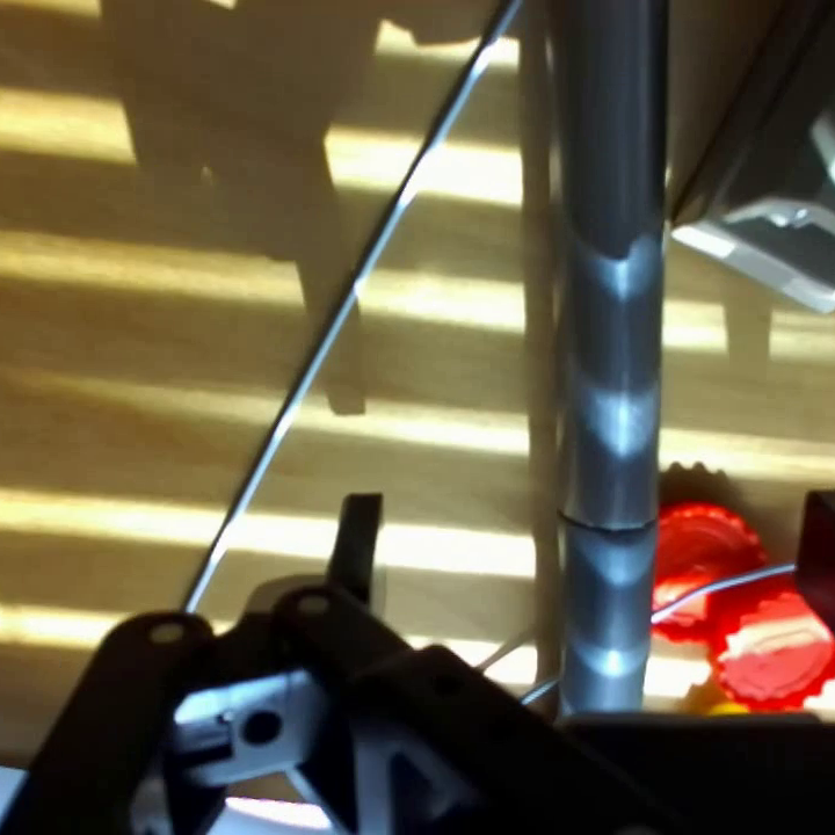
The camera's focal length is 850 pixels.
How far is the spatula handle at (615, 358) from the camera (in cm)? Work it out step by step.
Actual size ≈ 1.7 cm
Edges: (563, 358), (660, 358)
Size in pixels = 660 - 563 = 97 px
Depth = focal length × actual size / size in pixels = 850 × 1.7 / 97 = 14.9 cm
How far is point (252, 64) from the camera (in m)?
0.162
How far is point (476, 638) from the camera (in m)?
0.189
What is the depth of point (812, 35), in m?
0.148
